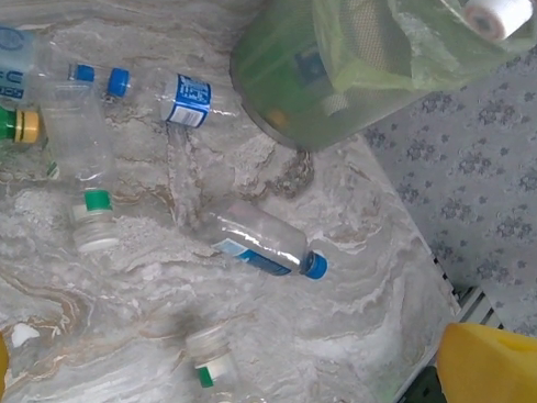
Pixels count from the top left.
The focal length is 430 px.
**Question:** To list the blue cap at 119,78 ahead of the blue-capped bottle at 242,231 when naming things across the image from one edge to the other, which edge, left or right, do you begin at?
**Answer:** left

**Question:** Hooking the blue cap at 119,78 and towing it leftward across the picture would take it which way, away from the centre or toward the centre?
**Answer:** away from the centre

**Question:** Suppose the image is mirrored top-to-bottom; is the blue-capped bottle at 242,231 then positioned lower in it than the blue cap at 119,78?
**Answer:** no

